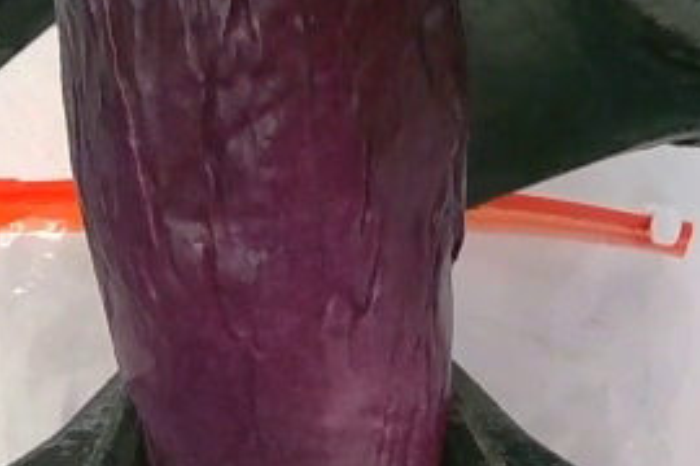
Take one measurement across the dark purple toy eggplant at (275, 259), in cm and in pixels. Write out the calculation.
Actual size ~ 3.9 cm
Endpoints: (97, 270), (460, 248)
Apparent size = sqrt((460 - 97)**2 + (270 - 248)**2) = 364 px
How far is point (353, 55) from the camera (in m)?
0.093
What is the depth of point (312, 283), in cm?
9.8
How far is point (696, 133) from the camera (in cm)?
19.2
